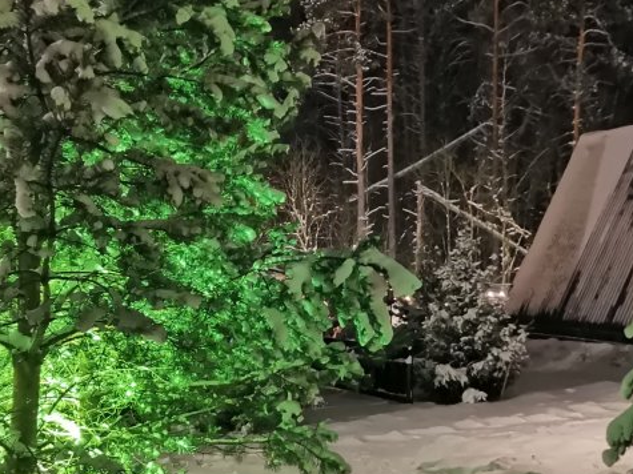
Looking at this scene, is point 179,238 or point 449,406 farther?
point 449,406

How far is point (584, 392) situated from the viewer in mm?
15428

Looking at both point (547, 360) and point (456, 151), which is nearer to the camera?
point (547, 360)

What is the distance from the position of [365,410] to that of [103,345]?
9778mm

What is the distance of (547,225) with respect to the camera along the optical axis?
74.0 ft

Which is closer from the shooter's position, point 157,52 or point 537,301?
point 157,52

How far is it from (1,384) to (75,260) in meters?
0.94

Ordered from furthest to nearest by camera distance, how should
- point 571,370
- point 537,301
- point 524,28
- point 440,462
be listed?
point 524,28 > point 537,301 > point 571,370 > point 440,462

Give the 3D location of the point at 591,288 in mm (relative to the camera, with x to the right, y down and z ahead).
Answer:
(6030, 1130, 19988)

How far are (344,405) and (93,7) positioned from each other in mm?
11423

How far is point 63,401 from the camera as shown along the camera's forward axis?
19.8ft

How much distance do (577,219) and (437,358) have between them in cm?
788

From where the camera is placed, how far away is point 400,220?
39.4 m

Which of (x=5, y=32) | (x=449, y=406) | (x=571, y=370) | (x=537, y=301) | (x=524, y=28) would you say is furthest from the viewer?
(x=524, y=28)

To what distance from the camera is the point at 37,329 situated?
554 cm

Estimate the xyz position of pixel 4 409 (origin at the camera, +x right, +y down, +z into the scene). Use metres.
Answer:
(-1.88, 1.05, 6.04)

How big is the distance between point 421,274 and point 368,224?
1457cm

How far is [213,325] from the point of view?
576 cm

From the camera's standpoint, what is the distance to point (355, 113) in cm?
3436

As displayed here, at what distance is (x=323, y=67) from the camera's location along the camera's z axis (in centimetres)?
3515

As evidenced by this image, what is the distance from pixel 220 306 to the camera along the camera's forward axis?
5663 millimetres

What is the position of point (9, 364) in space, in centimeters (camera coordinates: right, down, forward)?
(-188, 79, 614)

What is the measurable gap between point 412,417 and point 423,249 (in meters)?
15.9
